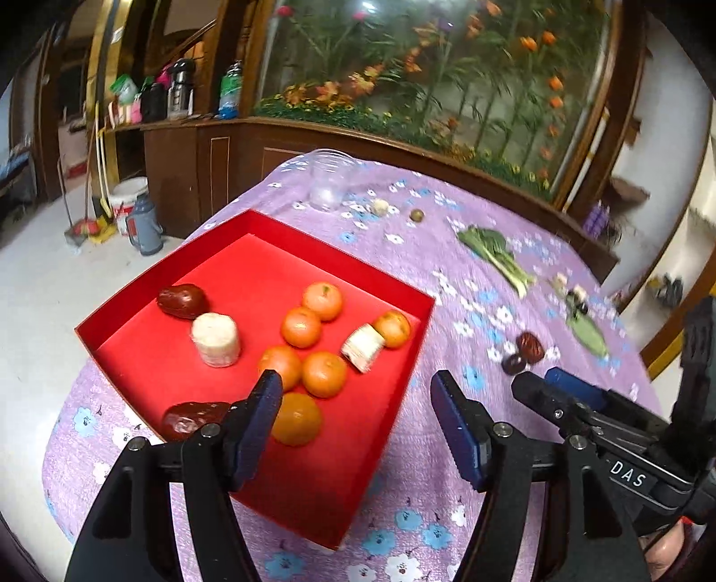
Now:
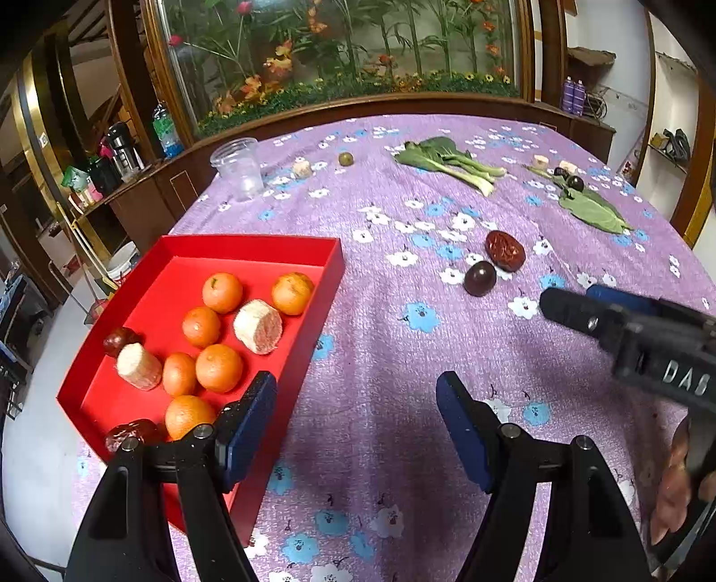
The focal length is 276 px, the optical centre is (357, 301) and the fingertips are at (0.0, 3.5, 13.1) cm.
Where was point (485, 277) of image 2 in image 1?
[519, 364]
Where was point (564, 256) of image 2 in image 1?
[564, 364]
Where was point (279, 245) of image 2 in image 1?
[379, 279]
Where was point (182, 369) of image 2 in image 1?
[294, 366]
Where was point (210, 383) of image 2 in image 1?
[322, 387]
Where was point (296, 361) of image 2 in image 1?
[399, 389]
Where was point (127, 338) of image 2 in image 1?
[199, 301]
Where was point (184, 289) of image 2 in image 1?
[264, 275]
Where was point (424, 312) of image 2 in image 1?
[477, 376]
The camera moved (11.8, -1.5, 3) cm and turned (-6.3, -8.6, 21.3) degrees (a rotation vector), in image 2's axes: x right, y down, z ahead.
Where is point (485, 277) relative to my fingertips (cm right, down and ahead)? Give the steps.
Match in image 1: (519, 364)
Lens distortion: too large to triangulate
Depth by eye ≈ 18.9 cm
Right of the camera ≈ 9.6 cm
Down from the camera ≈ -1.8 cm
From the fingertips = (right, down, depth) - fingertips = (9.6, -1.8, 18.9) - (0.0, 3.5, 13.1) = (9.6, -5.3, 5.8) cm
Would closing now pinch that exact spot? no
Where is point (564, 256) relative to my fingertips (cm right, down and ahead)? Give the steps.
Match in image 1: (564, 364)
Lens distortion: too large to triangulate
Depth by eye ≈ 21.6 cm
Right of the camera ≈ 20.9 cm
Down from the camera ≈ -4.5 cm
From the fingertips = (right, down, depth) - fingertips = (20.9, -4.5, 21.6) - (0.0, 3.5, 13.1) = (20.9, -8.0, 8.5) cm
Would closing now pinch that exact spot? no
